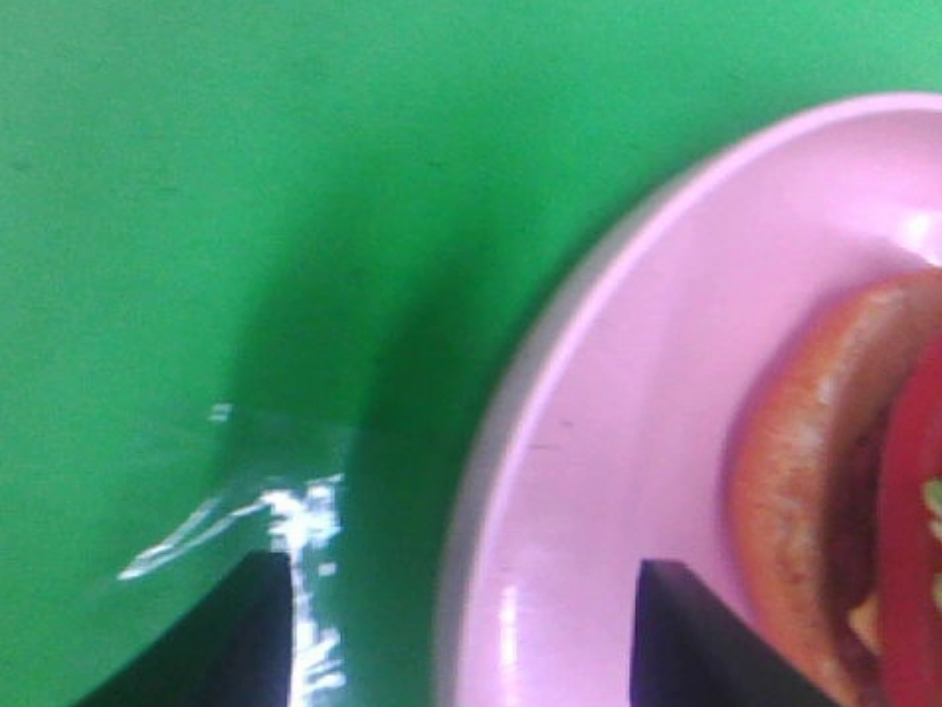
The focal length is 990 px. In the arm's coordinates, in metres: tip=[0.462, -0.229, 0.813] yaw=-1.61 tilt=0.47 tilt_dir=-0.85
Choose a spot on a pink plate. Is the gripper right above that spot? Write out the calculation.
Pink plate: at (634, 525)
Going straight down, the gripper lands at: (350, 527)
Gap right in the picture ≈ 0.058 m
Gap up in the picture ≈ -0.003 m
Picture right, in the arm's axes = (cos(yaw), sin(yaw)) = (cos(-1.61), sin(-1.61)) = (-0.039, -0.999)
Picture up, in the arm's axes = (-sin(yaw), cos(yaw)) = (0.999, -0.039)
Move = gap right × picture right + gap up × picture up = 0.058 × (-0.039, -0.999) + (-0.003) × (0.999, -0.039) = (-0.005, -0.058) m
Goal = tip + move = (0.462, -0.229) + (-0.005, -0.058) = (0.457, -0.287) m
Length of the move = √((-0.005)² + (-0.058)²) = 0.058 m
Lined up (within 0.02 m)? 0.058 ≥ 0.02, so no
